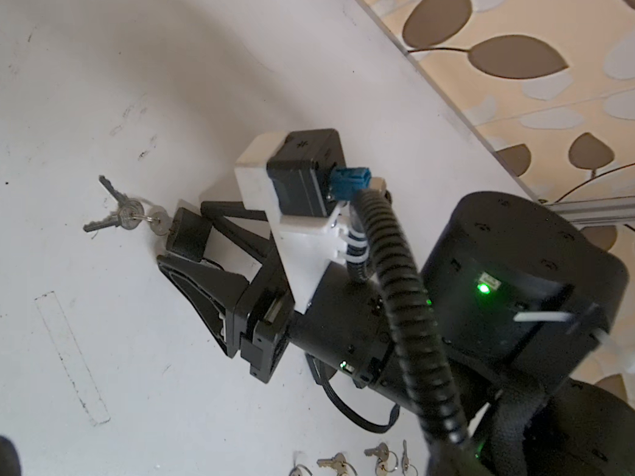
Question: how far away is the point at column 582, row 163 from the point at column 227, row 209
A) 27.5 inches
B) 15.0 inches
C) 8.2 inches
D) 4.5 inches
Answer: A) 27.5 inches

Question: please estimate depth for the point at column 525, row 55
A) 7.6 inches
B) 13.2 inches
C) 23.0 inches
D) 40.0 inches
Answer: C) 23.0 inches

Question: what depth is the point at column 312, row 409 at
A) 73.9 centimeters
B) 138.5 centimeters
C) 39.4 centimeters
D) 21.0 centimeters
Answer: C) 39.4 centimeters

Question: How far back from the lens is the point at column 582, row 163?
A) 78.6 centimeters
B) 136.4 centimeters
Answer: A) 78.6 centimeters

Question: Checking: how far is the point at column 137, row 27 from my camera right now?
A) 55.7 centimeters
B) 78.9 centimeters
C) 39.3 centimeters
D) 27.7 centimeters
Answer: D) 27.7 centimeters

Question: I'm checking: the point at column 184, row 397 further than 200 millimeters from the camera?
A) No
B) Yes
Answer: B) Yes

